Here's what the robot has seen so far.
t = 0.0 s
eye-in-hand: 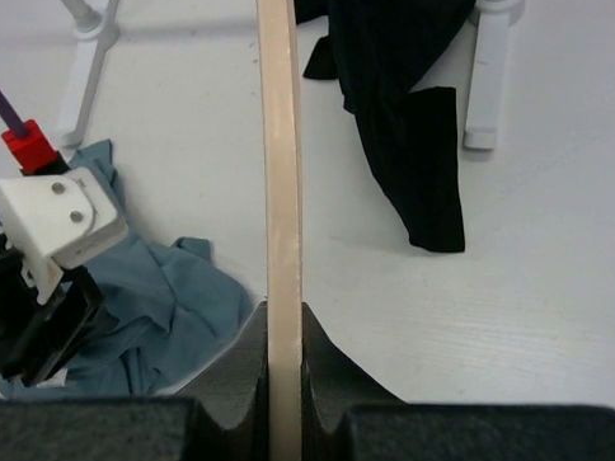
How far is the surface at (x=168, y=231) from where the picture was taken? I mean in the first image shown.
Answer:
approx. 21.5 inches
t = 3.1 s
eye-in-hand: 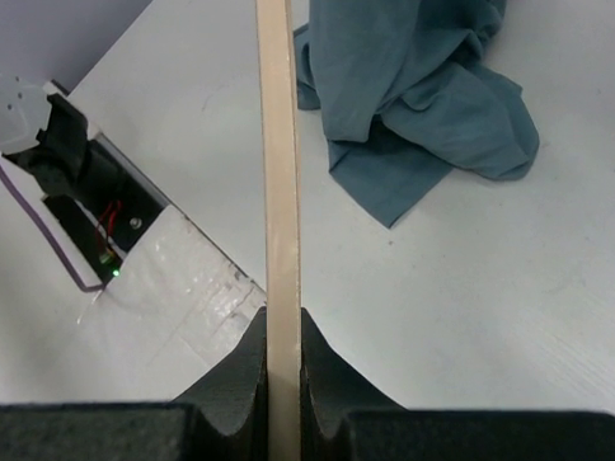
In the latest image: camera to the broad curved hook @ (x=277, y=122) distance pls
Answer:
approx. 4.1 inches
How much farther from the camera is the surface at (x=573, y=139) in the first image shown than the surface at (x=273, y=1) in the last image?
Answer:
14.5 inches
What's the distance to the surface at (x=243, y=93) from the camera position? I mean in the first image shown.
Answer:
approx. 23.4 inches
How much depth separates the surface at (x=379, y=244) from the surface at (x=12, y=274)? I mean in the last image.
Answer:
approx. 7.1 inches
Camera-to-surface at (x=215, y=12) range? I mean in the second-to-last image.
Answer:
approx. 25.8 inches
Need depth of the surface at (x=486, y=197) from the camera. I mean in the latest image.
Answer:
approx. 17.8 inches
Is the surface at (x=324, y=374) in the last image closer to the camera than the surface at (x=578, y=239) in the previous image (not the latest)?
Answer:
yes
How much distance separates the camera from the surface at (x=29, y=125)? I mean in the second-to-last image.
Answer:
approx. 9.8 inches
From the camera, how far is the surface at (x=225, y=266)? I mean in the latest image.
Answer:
approx. 20.7 inches
